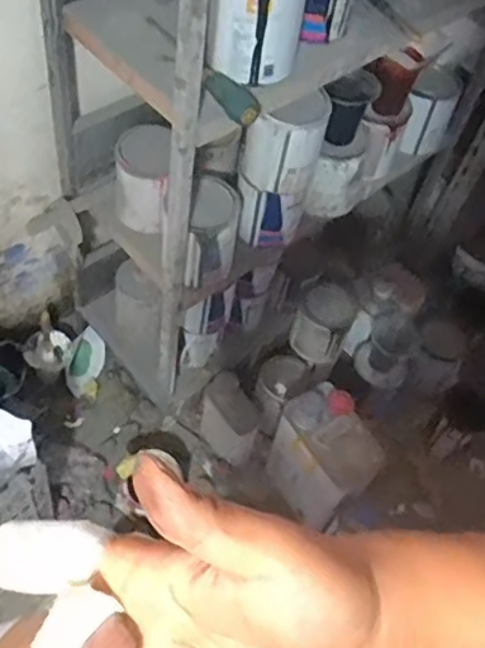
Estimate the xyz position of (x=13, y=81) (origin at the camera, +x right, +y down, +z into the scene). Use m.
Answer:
(-0.331, -0.350, 0.991)

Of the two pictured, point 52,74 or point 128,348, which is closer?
point 52,74

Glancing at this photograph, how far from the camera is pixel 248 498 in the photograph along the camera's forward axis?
55.90 inches

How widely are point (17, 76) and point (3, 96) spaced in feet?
0.126

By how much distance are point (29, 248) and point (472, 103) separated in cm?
88.7

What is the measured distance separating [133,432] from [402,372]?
22.27 inches

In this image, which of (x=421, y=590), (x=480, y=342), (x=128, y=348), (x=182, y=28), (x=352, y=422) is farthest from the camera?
(x=480, y=342)

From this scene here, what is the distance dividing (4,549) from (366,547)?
0.473 ft

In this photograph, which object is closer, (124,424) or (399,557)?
(399,557)

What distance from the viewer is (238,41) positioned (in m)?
0.784

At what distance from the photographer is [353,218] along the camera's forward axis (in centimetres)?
149.4

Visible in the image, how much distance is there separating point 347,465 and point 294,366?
0.306 metres

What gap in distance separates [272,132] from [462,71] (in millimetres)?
531

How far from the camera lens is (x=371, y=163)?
1.251m

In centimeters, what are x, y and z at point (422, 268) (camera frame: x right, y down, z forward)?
(40.7, -12.6, 163.3)

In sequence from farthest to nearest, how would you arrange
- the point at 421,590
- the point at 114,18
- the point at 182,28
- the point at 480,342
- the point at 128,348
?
the point at 480,342 → the point at 128,348 → the point at 114,18 → the point at 182,28 → the point at 421,590

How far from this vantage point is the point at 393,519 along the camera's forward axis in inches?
53.72

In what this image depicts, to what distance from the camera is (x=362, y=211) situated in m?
1.635

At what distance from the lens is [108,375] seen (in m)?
1.501

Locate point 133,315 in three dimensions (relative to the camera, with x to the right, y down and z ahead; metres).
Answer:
(-0.216, -0.017, 1.405)

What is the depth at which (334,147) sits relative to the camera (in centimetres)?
110.6

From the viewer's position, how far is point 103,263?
1360mm
